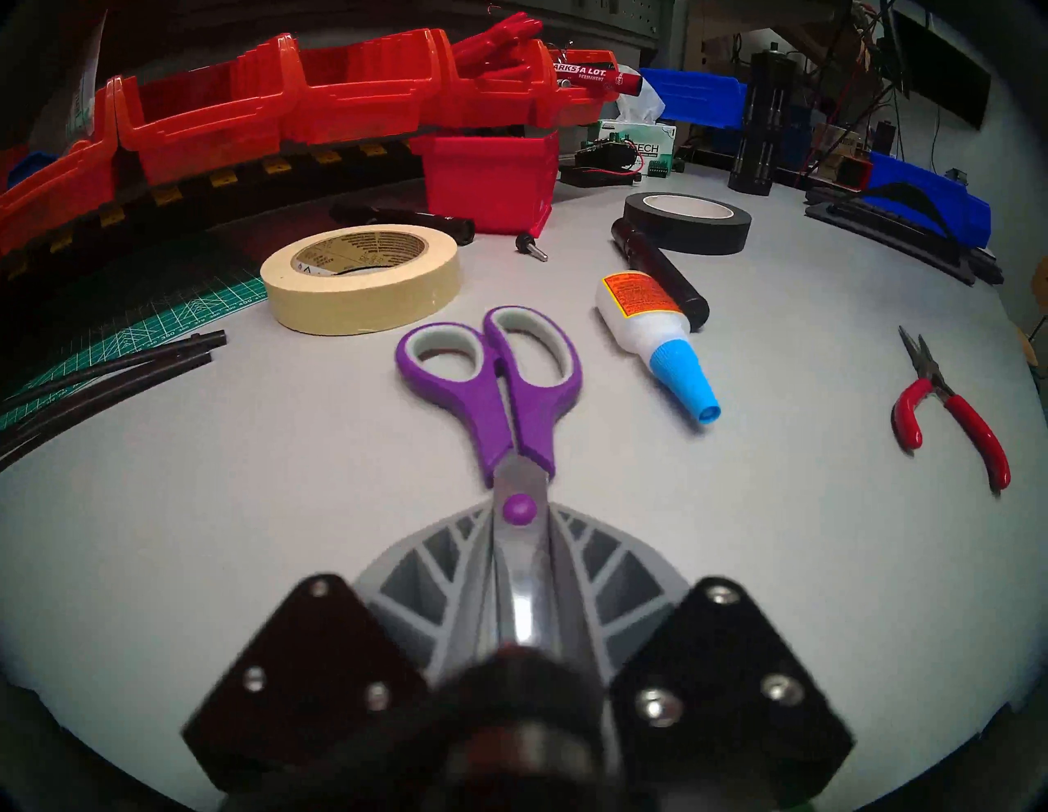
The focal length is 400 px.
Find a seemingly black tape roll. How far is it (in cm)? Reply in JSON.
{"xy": [685, 224], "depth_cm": 29.6}
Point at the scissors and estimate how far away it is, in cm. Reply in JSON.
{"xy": [518, 472], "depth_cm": 12.7}
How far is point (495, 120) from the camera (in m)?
0.309
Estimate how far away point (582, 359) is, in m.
0.187
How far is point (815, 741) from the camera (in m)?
0.041
